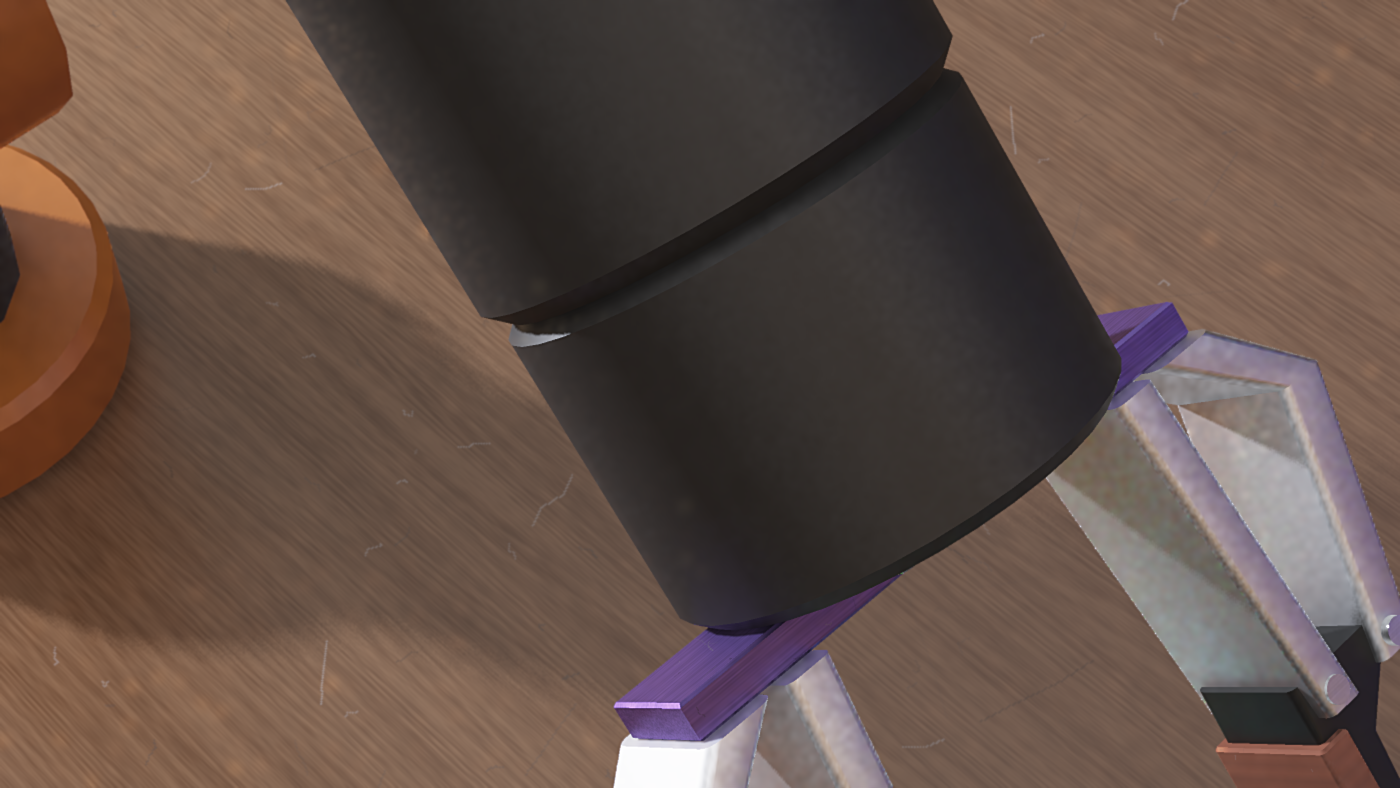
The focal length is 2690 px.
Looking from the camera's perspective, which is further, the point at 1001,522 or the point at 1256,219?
the point at 1256,219

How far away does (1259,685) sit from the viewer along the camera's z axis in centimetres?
39.9

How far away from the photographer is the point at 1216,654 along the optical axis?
1.318ft

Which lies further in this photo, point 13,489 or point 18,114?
point 13,489

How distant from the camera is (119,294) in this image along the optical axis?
80.5 cm

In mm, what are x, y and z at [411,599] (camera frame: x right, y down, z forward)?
(-82, 58, 762)

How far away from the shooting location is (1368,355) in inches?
31.74

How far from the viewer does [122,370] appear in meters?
0.808

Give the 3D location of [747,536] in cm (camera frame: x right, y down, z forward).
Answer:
(0.6, 1.8, 34.4)

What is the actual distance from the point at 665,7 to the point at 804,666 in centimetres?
8.8

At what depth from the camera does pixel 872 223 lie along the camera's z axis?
334mm

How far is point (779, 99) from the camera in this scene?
0.328 metres

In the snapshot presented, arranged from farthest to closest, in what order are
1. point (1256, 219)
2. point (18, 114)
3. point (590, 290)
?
point (1256, 219) → point (18, 114) → point (590, 290)

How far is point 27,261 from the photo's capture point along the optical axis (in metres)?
0.795

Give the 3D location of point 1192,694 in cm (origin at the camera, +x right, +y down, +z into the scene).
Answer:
(13.5, 8.2, 73.7)

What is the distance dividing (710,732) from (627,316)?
55 millimetres

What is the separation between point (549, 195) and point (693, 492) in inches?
1.70

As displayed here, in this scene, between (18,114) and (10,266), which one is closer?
(18,114)

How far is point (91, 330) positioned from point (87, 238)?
3.3cm

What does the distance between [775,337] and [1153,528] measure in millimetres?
85

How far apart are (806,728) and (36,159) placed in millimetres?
532

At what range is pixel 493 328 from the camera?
2.691 feet

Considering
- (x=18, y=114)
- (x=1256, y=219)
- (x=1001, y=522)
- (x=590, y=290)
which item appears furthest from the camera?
(x=1256, y=219)
